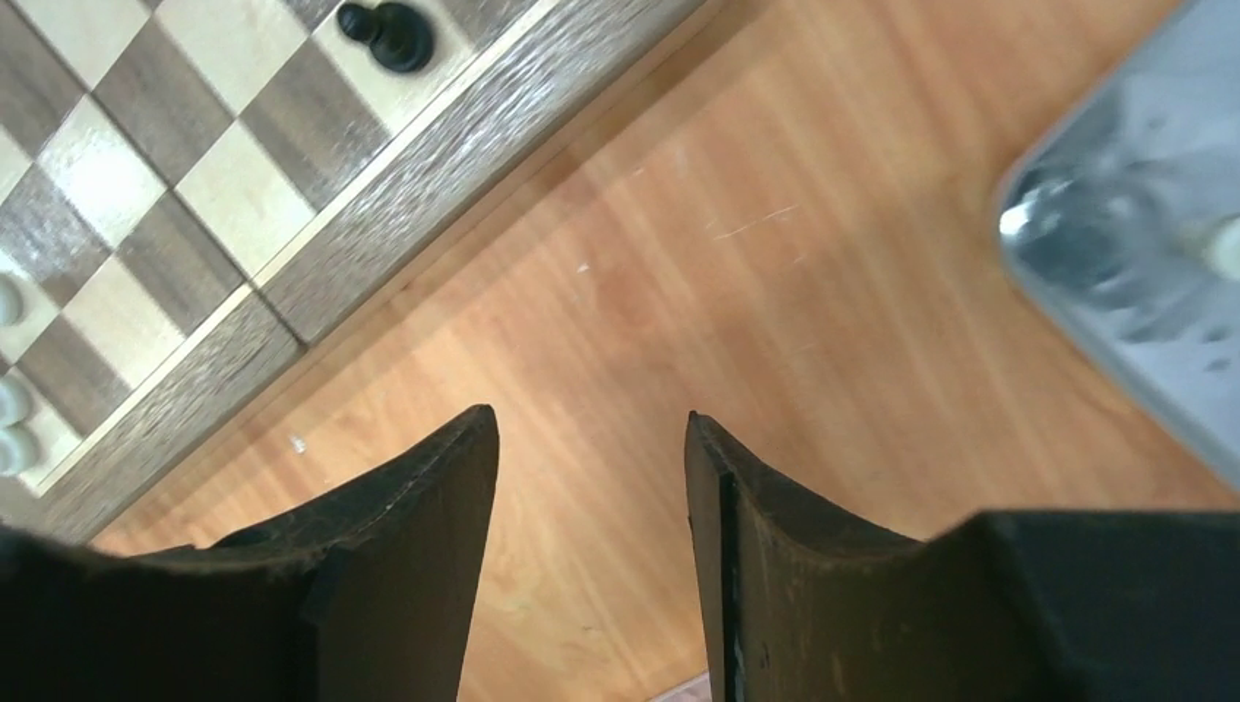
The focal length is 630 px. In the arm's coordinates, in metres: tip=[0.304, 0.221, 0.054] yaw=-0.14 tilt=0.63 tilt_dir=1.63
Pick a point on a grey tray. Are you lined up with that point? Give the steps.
Grey tray: at (1122, 190)
Spot straight below the gripper: (614, 373)
Gap right in the image ≈ 0.125 m
Gap up in the image ≈ 0.053 m
Image right, in the arm's axes = (cos(yaw), sin(yaw)) = (cos(-0.14), sin(-0.14)) = (0.990, -0.140)
Image up, in the arm's axes = (-sin(yaw), cos(yaw)) = (0.140, 0.990)
Move = gap right * image right + gap up * image up = 0.125 * (0.990, -0.140) + 0.053 * (0.140, 0.990) = (0.131, 0.035) m
New position = tip + move = (0.304, 0.221) + (0.131, 0.035) = (0.435, 0.256) m
Distance to move = sqrt(0.131^2 + 0.035^2) = 0.136 m
Lined up (within 0.02 m)? 0.136 >= 0.02, so no
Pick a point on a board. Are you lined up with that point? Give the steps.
Board: at (239, 171)
Spot straight below the gripper: (614, 373)
Gap right in the image ≈ -0.094 m
Gap up in the image ≈ 0.059 m
Image right, in the arm's axes = (cos(yaw), sin(yaw)) = (cos(-0.14), sin(-0.14)) = (0.990, -0.140)
Image up, in the arm's axes = (-sin(yaw), cos(yaw)) = (0.140, 0.990)
Move = gap right * image right + gap up * image up = -0.094 * (0.990, -0.140) + 0.059 * (0.140, 0.990) = (-0.085, 0.072) m
New position = tip + move = (0.304, 0.221) + (-0.085, 0.072) = (0.219, 0.293) m
Distance to move = sqrt((-0.085)^2 + 0.072^2) = 0.111 m
Lined up (within 0.02 m)? 0.111 >= 0.02, so no
